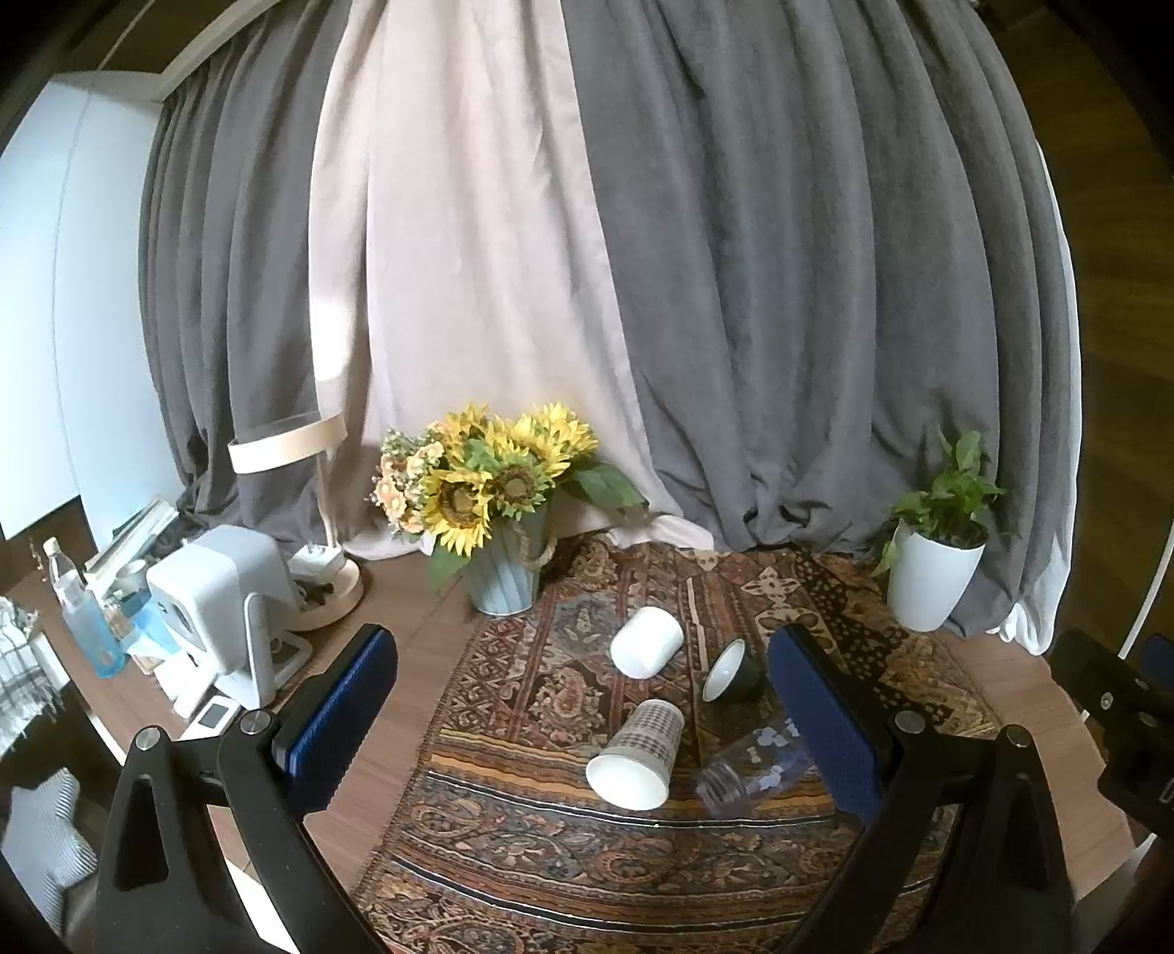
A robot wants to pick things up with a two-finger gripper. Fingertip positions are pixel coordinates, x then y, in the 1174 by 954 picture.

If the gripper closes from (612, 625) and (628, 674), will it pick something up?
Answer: No

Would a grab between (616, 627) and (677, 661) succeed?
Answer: Yes

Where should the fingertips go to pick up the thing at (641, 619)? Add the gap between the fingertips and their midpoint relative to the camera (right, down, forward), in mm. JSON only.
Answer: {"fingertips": [[608, 644], [687, 642]], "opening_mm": 90, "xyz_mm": [75, 165, 489]}

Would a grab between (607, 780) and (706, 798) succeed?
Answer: No

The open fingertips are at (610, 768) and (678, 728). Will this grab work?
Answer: No

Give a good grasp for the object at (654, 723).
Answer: [[606, 737], [687, 758]]

